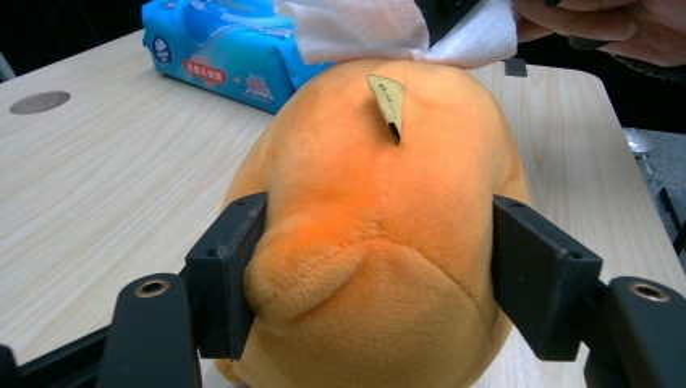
**From where this photo was taken, how far away is the plush toy at x=381, y=162 in cm?**
Approximately 7.8 centimetres.

**Which one is more in the foreground, pixel x=503, y=26 or the small tan tag at x=387, y=101?**
Should be the small tan tag at x=387, y=101.

**Which one is more distant from the lens: pixel x=638, y=233 or pixel x=356, y=196?**
It's pixel x=638, y=233.

